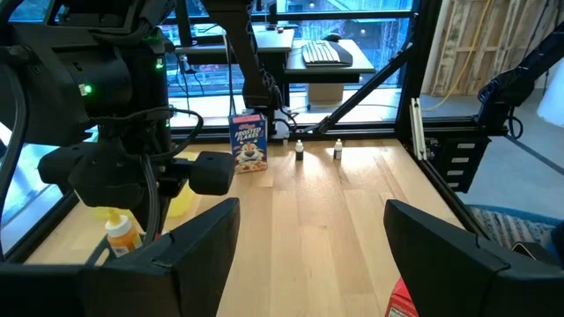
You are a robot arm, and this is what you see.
> What is the fingertip distance to the yellow bottle (centimeters)? Tell me briefly.
About 35.2 centimetres from the yellow bottle.
